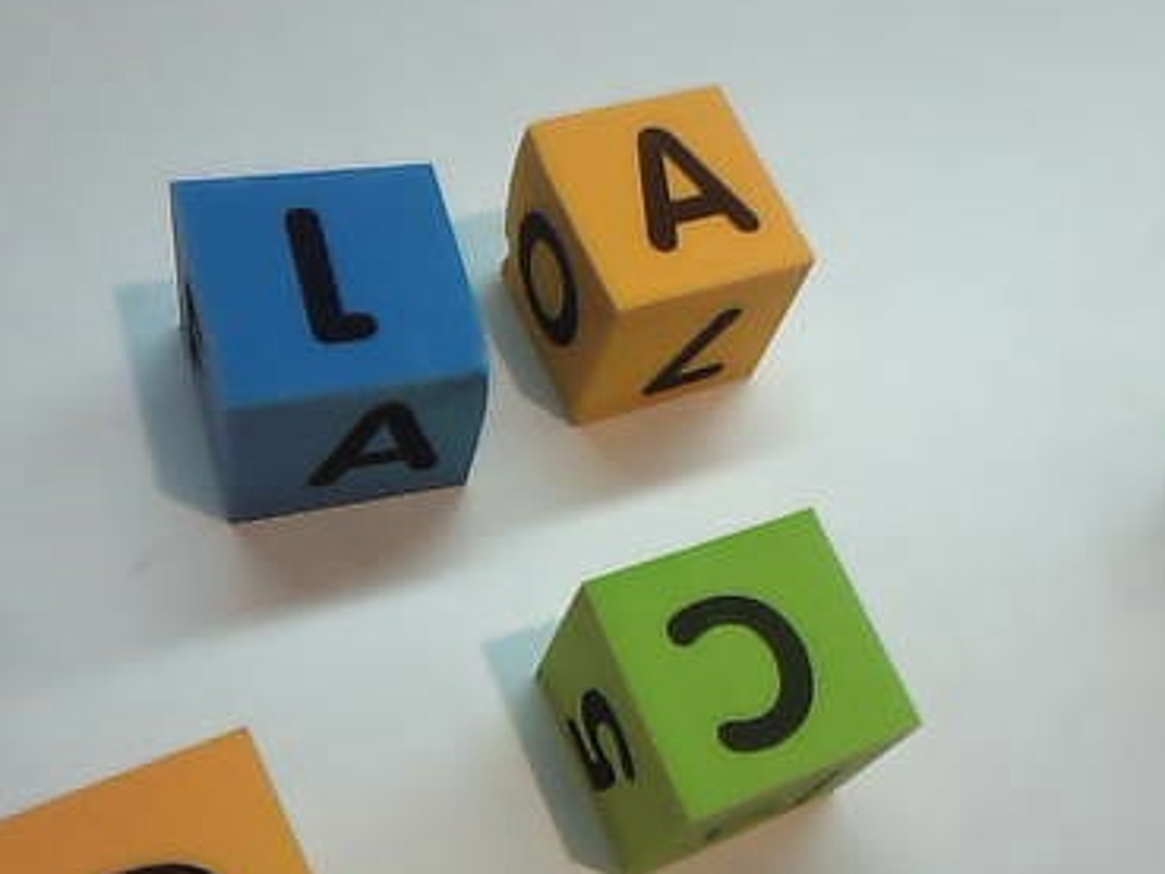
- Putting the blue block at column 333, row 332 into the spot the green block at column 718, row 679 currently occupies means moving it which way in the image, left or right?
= right
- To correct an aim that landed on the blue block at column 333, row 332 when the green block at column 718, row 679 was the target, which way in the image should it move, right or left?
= right
